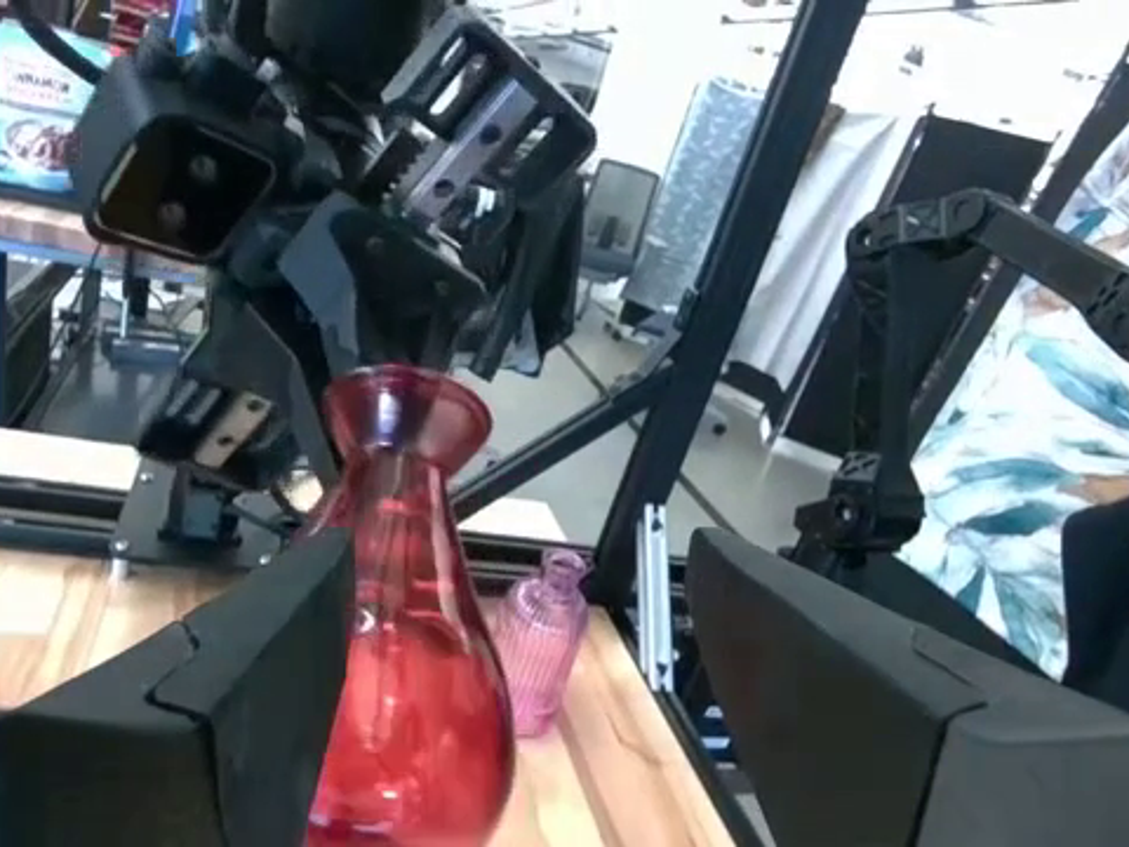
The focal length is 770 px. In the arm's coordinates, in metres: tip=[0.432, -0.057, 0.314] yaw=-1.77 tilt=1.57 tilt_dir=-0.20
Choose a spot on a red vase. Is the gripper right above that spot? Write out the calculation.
Red vase: at (419, 765)
Where the gripper would land: (460, 801)
Offset right in the picture ≈ -0.008 m
Offset up in the picture ≈ 0.003 m
Picture right, in the arm's axes = (cos(yaw), sin(yaw)) = (cos(-1.77), sin(-1.77)) = (-0.198, -0.980)
Picture up, in the arm's axes = (-sin(yaw), cos(yaw)) = (0.980, -0.198)
Move = offset right × picture right + offset up × picture up = -0.008 × (-0.198, -0.980) + 0.003 × (0.980, -0.198) = (0.005, 0.007) m
Goal = tip + move = (0.432, -0.057) + (0.005, 0.007) = (0.437, -0.050) m
Length of the move = √(0.005² + 0.007²) = 0.009 m
Lined up (within 0.02 m)? 0.009 < 0.02, so yes
